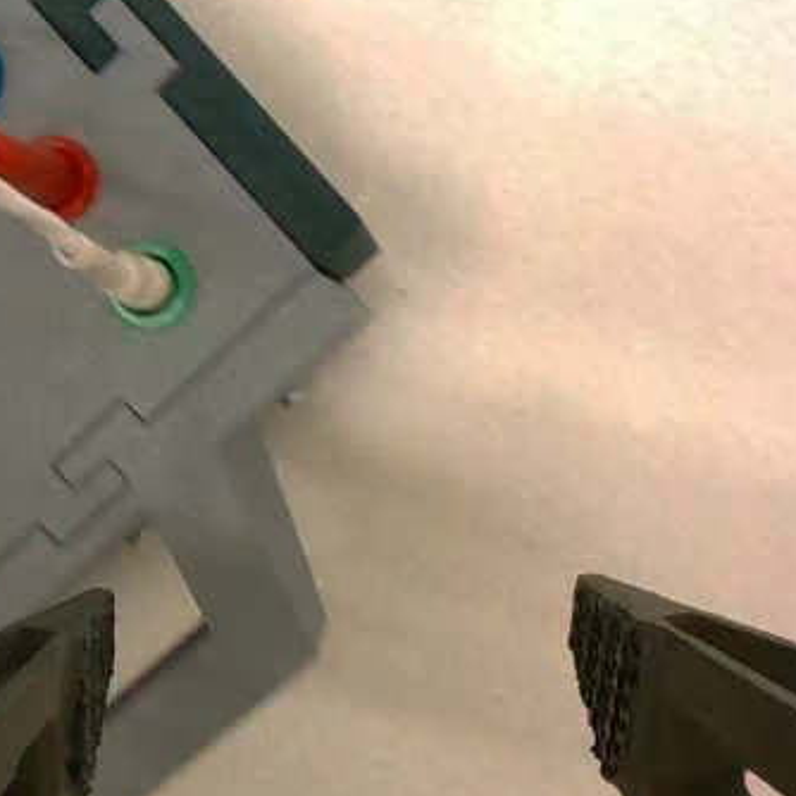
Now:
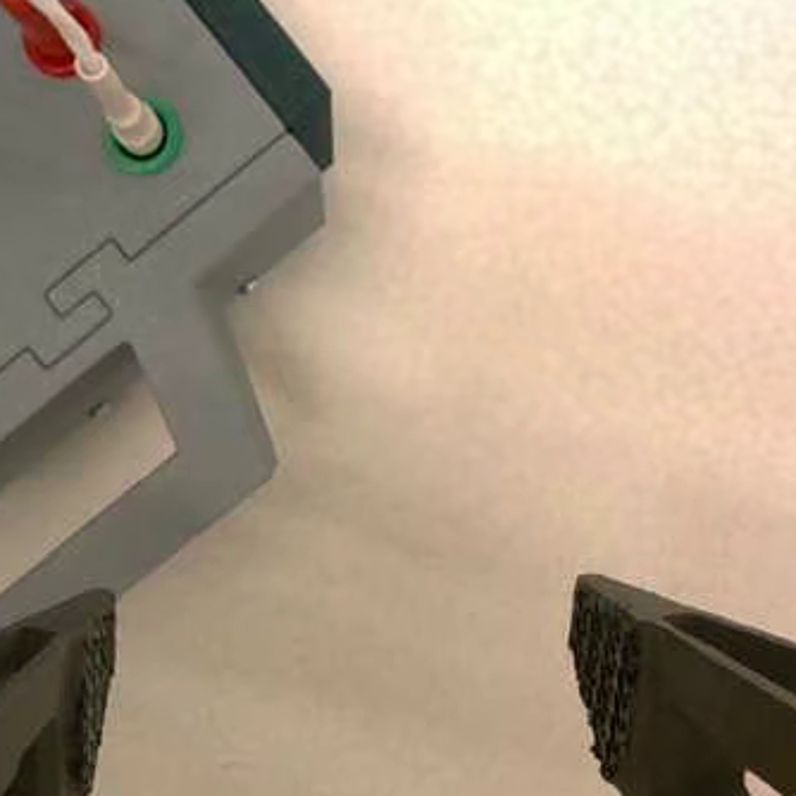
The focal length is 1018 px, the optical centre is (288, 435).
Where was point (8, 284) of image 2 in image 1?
[13, 454]
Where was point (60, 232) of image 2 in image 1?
[66, 393]
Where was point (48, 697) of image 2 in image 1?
on the gripper
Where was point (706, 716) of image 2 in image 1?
on the gripper
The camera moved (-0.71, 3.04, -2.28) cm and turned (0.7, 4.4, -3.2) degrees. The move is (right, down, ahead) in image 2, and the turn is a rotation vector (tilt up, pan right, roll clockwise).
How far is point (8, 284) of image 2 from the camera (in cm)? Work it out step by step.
Match in image 1: (13, 454)
Lens distortion: small
Corrected for the turn = (13, 454) rotated by (-0.7, -4.4, 3.2) degrees = (-74, 449)
Parallax in y = 449 - 284 = 165 px
Pixels from centre = 449 - 435 = 14 px
Depth = (focal length · move down - pixels from centre · move ahead) / parallax = (1018 · 3.04 - 14 · (-2.28)) / 165 = (3094.72 - (-31.92)) / 165 = 3126.64 / 165 = 18.9 cm
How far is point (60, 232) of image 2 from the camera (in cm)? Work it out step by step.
Match in image 1: (66, 393)
Lens distortion: small
Corrected for the turn = (66, 393) rotated by (-0.7, -4.4, 3.2) degrees = (-15, 390)
Parallax in y = 390 - 232 = 158 px
Pixels from centre = 390 - 435 = -45 px
Depth = (focal length · move down - pixels from centre · move ahead) / parallax = (1018 · 3.04 - (-45) · (-2.28)) / 158 = (3094.72 - 102.6) / 158 = 2992.12 / 158 = 18.9 cm
